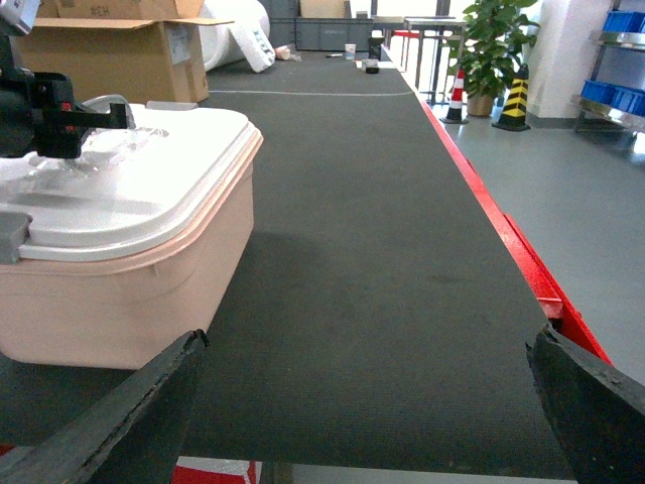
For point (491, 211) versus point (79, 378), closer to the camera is point (79, 378).
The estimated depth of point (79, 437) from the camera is 6.8 centimetres.
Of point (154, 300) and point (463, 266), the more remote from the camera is point (463, 266).
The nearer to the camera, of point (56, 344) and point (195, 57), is point (56, 344).
